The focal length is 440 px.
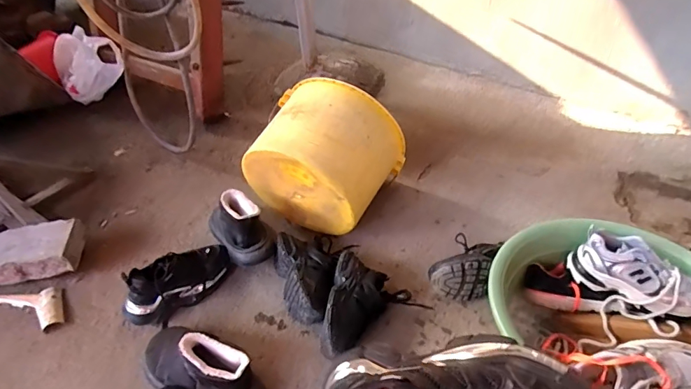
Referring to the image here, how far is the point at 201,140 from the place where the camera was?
146.2 centimetres

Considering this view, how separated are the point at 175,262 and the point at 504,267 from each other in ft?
2.303

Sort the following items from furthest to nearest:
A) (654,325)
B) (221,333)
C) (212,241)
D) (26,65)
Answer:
1. (26,65)
2. (212,241)
3. (221,333)
4. (654,325)

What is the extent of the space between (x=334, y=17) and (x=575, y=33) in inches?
36.00

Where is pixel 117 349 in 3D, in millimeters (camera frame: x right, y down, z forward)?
(-490, 333, 943)

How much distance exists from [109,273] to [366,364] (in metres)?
0.908

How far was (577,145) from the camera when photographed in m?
1.394

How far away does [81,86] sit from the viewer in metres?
1.622

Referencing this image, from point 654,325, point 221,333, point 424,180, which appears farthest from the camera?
point 424,180

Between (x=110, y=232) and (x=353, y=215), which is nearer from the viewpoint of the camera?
(x=353, y=215)

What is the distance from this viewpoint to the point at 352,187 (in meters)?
1.024

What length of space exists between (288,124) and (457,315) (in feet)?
1.971

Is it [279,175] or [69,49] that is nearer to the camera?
[279,175]

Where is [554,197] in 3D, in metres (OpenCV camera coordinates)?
(0.583, 0.009, 1.227)

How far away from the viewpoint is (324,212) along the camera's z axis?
107.7 centimetres

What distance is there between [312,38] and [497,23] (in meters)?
0.643

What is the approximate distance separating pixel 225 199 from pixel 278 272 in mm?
214

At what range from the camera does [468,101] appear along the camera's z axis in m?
1.603

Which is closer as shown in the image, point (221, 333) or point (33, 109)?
point (221, 333)

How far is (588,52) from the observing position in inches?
55.16

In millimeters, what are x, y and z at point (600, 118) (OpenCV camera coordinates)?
(853, -254, 1470)

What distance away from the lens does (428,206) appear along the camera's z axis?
122.8cm

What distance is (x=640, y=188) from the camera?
1260 mm
